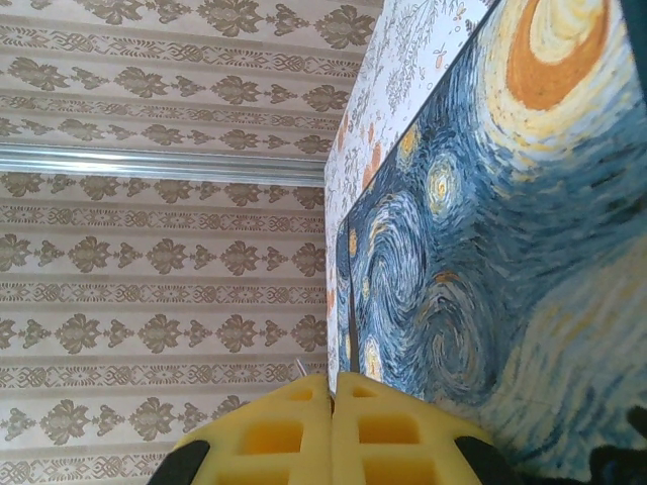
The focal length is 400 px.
(1) Say which is nearer to the lens: the point at [40, 348] or the point at [433, 408].
Solution: point at [433, 408]
(2) From this vantage point, how far off is the point at [106, 68] (inches)? Number only.
Solution: 21
(3) What is the Euclidean distance between the point at [433, 408] and the point at [40, 348] (inches)? Number only.
Solution: 31
(4) How far is the point at [57, 380] from where the picture was taken (inches)? Number only.
Solution: 26
(5) I'd like the distance from the camera to the point at [10, 208]. [inches] Number only.
Solution: 28
(6) In three-dimensional space, how far apart are the point at [57, 380] and the point at [271, 249] (inches)? Number only.
Solution: 17
(7) From the camera, how far is the point at [78, 398] (inches)? Number only.
Solution: 26
(8) Estimate the distance from the camera to the point at [271, 249]. [inches] Number only.
Solution: 31
